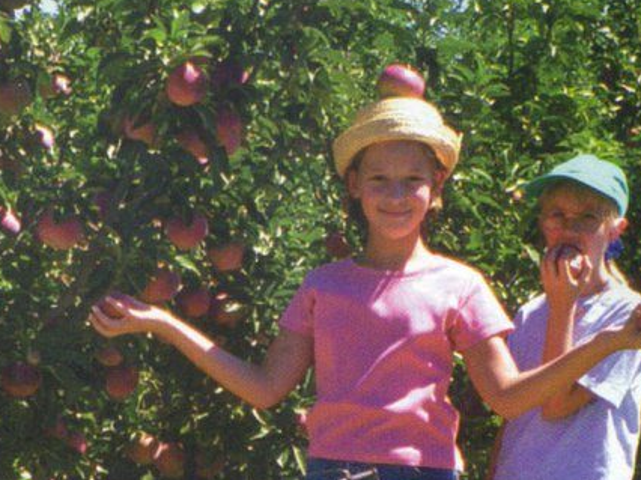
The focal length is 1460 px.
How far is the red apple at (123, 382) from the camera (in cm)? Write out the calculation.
Endpoints: (121, 364), (121, 399)
Physical size ≈ 7.2 cm
Size in the image = 399 − 364 = 35 px
Depth = focal length × physical size / size in the image = 1460 × 7.2 / 35 = 300.3 cm
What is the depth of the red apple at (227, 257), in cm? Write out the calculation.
Endpoints: (209, 255), (244, 255)
Physical size ≈ 7.7 cm
Size in the image = 244 − 209 = 35 px
Depth = focal length × physical size / size in the image = 1460 × 7.7 / 35 = 321.2 cm
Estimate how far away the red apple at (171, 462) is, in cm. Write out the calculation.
Endpoints: (171, 442), (171, 478)
Physical size ≈ 8.2 cm
Size in the image = 478 − 442 = 36 px
Depth = focal length × physical size / size in the image = 1460 × 8.2 / 36 = 332.6 cm
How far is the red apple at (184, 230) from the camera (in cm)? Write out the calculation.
Endpoints: (165, 231), (208, 231)
Physical size ≈ 8.4 cm
Size in the image = 208 − 165 = 43 px
Depth = focal length × physical size / size in the image = 1460 × 8.4 / 43 = 285.2 cm
